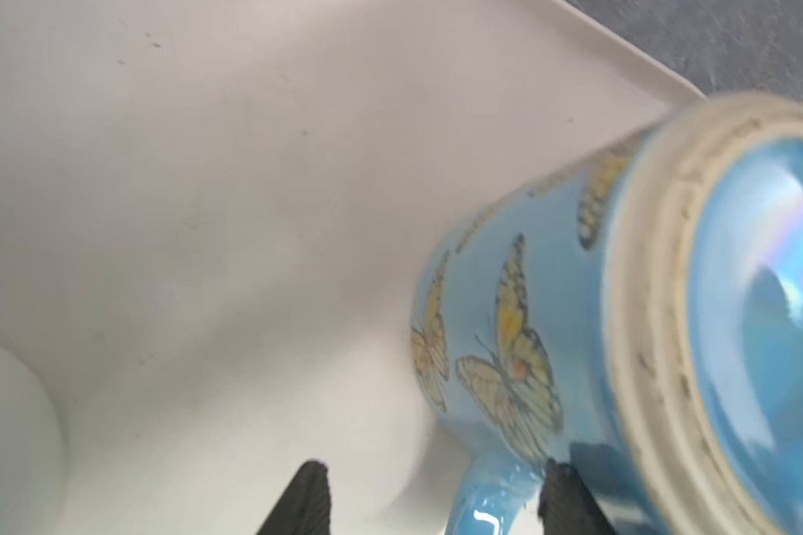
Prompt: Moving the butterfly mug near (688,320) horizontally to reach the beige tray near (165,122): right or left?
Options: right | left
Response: left

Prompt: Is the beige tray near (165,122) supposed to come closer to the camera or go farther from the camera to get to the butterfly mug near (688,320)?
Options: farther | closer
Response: closer

